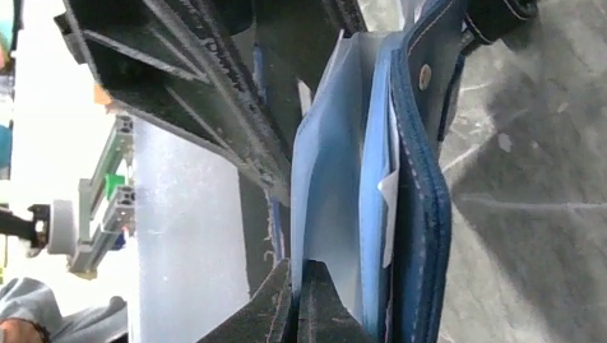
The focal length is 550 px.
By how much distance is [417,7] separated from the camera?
25.9 centimetres

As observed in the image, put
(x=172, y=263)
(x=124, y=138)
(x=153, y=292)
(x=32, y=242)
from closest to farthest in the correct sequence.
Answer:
(x=172, y=263) < (x=153, y=292) < (x=124, y=138) < (x=32, y=242)

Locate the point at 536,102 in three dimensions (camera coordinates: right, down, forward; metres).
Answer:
(0.091, -0.027, 0.215)

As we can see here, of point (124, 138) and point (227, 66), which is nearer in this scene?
point (227, 66)

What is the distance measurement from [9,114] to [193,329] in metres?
2.775

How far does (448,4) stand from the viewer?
14.4cm

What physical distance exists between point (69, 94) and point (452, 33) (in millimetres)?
2992

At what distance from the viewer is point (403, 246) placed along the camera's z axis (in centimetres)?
11.5

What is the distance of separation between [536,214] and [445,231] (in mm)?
117

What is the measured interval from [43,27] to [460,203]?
3.136 meters

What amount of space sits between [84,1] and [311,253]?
0.317ft

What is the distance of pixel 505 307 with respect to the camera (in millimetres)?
217

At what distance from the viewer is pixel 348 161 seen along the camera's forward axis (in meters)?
0.129

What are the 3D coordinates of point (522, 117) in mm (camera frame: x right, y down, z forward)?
(88, -21, 220)

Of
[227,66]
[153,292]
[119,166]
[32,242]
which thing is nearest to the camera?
[227,66]

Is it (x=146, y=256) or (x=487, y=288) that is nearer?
(x=487, y=288)

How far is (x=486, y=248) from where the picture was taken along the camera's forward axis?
22.9 cm

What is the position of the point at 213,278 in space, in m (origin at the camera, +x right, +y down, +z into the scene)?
(-0.082, 0.098, 0.502)

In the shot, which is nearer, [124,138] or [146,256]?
[146,256]

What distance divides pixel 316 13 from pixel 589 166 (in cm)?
11.2

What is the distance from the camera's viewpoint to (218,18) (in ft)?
0.458

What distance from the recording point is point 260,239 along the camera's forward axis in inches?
16.44

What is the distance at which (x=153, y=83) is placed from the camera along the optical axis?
0.584ft
